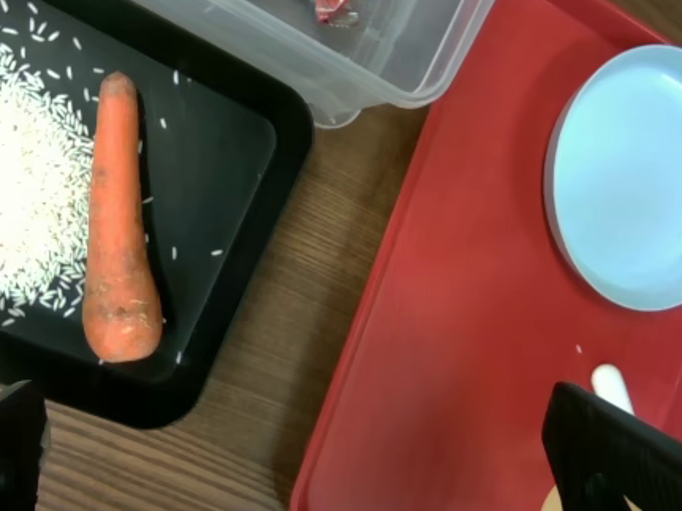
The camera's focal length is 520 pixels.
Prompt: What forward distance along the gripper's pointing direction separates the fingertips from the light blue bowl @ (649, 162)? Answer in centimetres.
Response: 29.0 centimetres

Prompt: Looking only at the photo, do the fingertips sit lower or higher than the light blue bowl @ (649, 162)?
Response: Lower

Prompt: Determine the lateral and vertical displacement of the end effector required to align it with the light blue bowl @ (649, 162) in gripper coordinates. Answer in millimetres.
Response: Right by 258 millimetres, then down by 50 millimetres

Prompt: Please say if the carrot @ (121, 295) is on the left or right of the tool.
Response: Left

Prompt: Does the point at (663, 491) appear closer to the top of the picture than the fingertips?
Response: No

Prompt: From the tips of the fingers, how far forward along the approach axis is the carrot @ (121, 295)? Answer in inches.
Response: 5.4 inches

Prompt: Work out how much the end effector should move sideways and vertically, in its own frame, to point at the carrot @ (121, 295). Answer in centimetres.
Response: Left by 8.6 centimetres, then down by 6.6 centimetres

